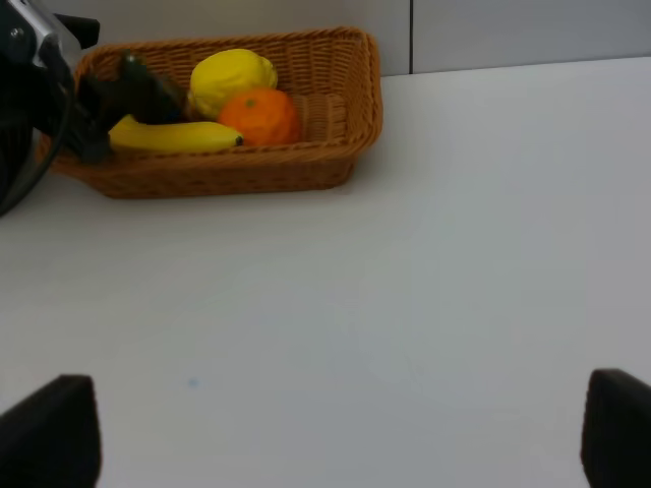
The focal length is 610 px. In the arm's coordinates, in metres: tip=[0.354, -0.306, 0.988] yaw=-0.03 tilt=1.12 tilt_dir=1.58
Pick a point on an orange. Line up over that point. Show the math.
Orange: pixel (261, 114)
Where the gripper would land: below the image
Error right in the image ≈ -0.072 m
Error up in the image ≈ 0.382 m
Image right, in the arm's axes = (cos(yaw), sin(yaw)) = (cos(-0.03), sin(-0.03)) = (1.000, -0.030)
Image up, in the arm's axes = (-sin(yaw), cos(yaw)) = (0.030, 1.000)
Move = error right × image right + error up × image up = -0.072 × (1.000, -0.030) + 0.382 × (0.030, 1.000) = (-0.061, 0.384) m
Goal = tip + move = (0.354, -0.306) + (-0.061, 0.384) = (0.293, 0.078) m
Length of the move = √((-0.061)² + 0.384²) = 0.389 m
Lined up already (within 0.02 m)? 0.389 ≥ 0.02, so no
